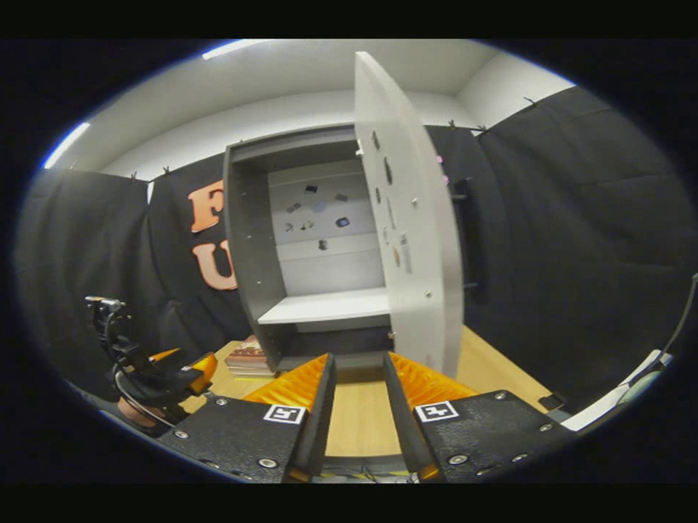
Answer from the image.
The point at (257, 213) closer than the point at (166, 311)?
Options: No | Yes
Yes

Does the point at (491, 272) or the point at (424, 406) sit farther from the camera?
Options: the point at (491, 272) | the point at (424, 406)
the point at (491, 272)

What is the true 3D distance from the point at (510, 317) to the point at (257, 213)?
Options: 103.8 inches | 57.7 inches
57.7 inches

How far away does the point at (510, 317) sit from the point where this was shot?
Options: 20.3 inches | 92.0 inches | 43.2 inches | 9.6 inches
43.2 inches

The point at (188, 300) — depth?
Options: 5.9 inches | 11.4 inches | 42.7 inches | 22.0 inches
42.7 inches

